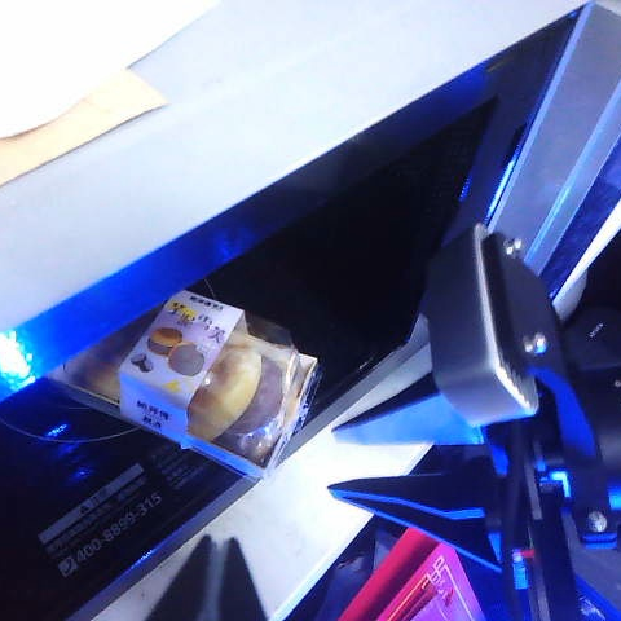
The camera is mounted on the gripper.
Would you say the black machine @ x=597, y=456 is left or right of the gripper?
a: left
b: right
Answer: b
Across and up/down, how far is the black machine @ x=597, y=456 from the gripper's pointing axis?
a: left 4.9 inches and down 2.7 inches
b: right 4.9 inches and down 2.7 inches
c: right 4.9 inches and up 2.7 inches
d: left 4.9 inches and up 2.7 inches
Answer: b
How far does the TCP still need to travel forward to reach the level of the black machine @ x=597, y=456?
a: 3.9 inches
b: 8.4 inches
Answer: a
